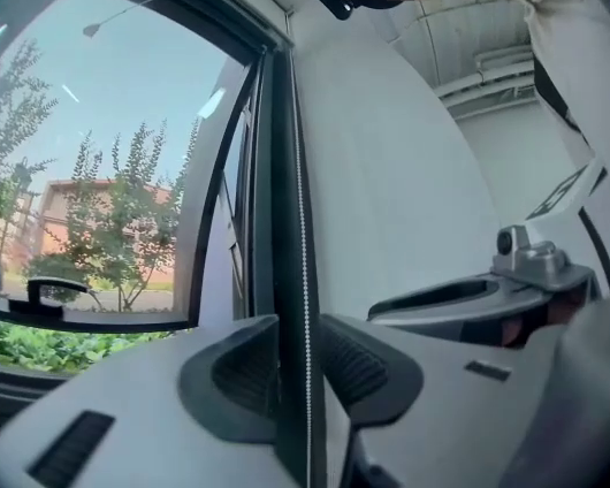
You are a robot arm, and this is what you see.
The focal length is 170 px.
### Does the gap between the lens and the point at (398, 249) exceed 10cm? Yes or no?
Yes

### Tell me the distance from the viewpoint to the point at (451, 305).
8cm

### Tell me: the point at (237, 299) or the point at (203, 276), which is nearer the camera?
The point at (237, 299)

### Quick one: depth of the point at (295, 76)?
35cm

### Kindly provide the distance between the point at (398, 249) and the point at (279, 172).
22cm

